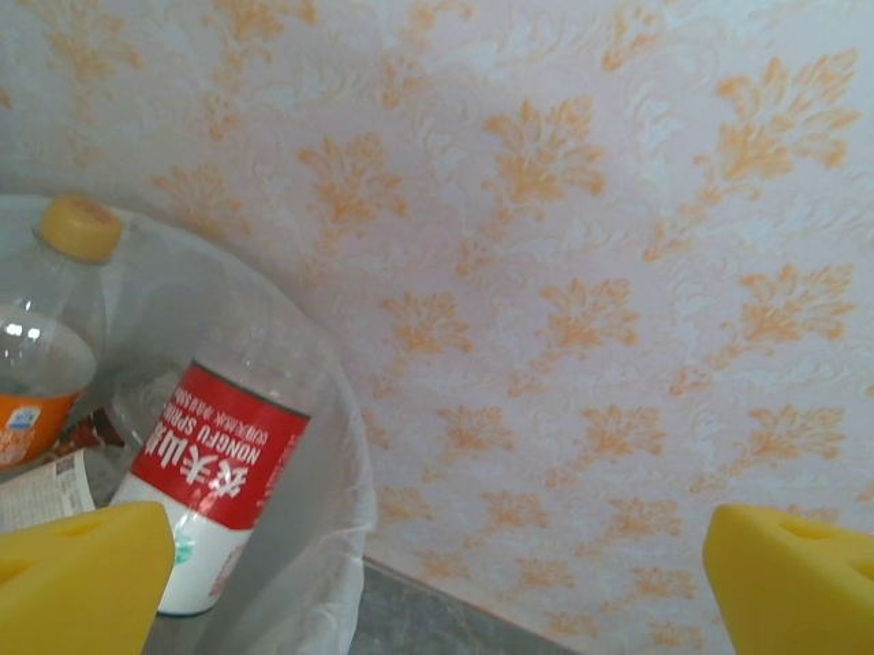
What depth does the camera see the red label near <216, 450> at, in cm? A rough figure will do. 21 cm
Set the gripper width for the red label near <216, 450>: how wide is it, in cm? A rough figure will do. 5 cm
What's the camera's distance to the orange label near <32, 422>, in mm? 261 mm
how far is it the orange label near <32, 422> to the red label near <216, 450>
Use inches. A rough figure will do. 5 in
